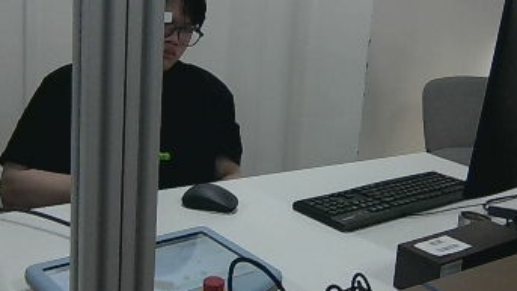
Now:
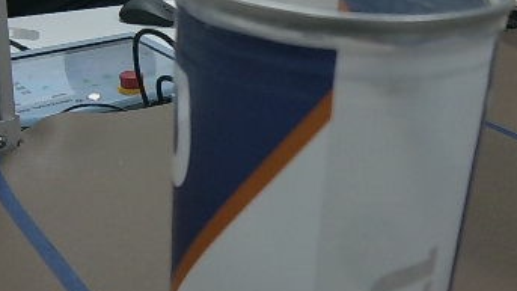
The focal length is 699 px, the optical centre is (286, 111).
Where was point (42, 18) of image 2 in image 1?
hidden
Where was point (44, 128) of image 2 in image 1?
out of view
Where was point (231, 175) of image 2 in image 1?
out of view
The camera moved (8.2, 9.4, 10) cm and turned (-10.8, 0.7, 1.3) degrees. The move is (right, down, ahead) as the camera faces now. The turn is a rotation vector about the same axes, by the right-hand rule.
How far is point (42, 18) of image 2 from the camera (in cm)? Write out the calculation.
Match in image 1: hidden, so can't triangulate
Depth by eye ≈ 120.3 cm
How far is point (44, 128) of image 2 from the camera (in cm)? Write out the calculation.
Match in image 1: out of view, so can't triangulate
Depth by eye ≈ 55.7 cm
